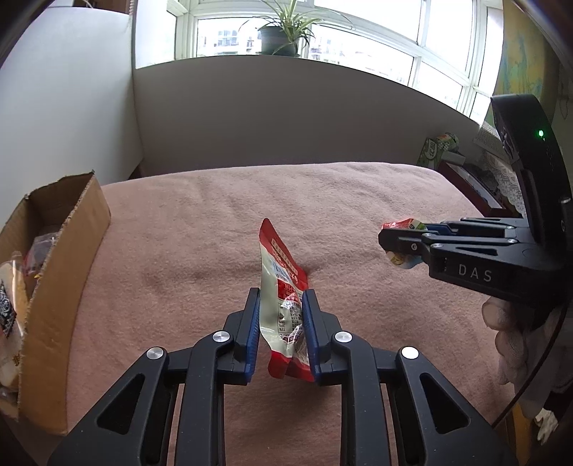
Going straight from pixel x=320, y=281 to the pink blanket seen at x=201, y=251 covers 11 cm.
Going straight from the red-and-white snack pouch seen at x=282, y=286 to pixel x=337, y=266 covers 10 cm.
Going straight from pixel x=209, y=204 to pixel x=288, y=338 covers 19 cm.
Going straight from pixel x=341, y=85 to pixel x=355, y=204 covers 54 cm.
